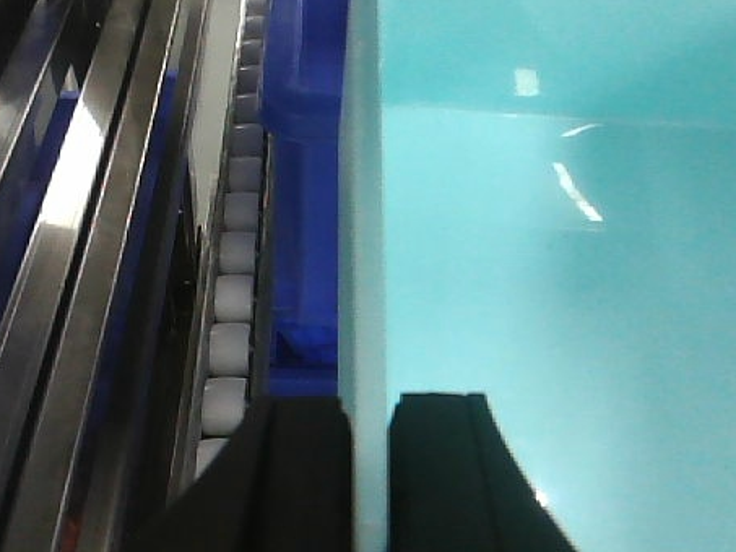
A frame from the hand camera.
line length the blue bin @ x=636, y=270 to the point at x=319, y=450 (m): 0.154
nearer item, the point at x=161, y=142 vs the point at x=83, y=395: point at x=83, y=395
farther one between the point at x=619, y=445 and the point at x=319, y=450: point at x=619, y=445
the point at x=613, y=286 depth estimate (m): 0.225
